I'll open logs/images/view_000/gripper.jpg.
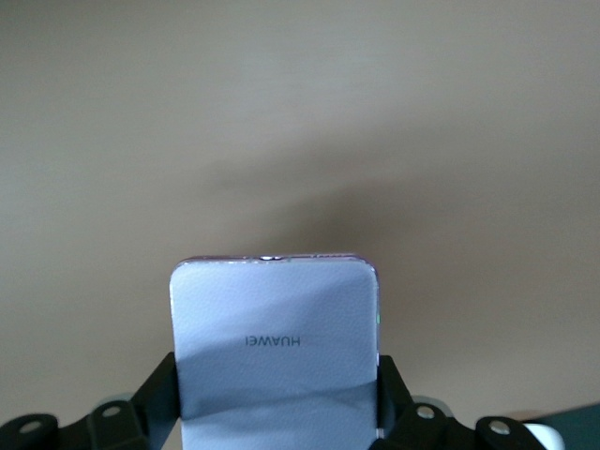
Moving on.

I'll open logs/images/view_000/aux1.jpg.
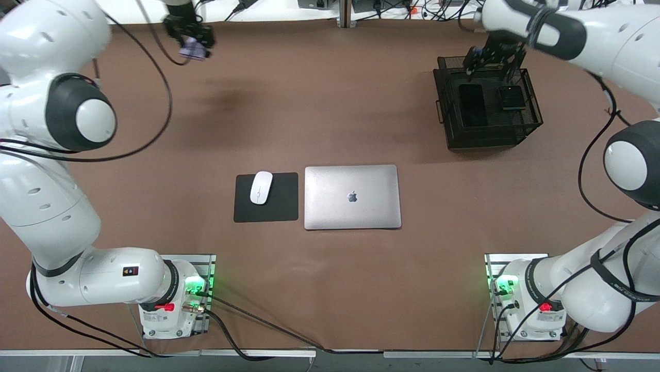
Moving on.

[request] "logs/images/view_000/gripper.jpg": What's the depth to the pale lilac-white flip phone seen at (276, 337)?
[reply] Approximately 13.0cm
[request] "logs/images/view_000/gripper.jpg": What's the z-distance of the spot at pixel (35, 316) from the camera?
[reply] Approximately 41.1cm
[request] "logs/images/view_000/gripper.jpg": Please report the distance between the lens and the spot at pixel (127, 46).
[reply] Approximately 32.2cm
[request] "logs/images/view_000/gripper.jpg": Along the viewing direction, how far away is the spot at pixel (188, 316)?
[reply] Approximately 13.2cm
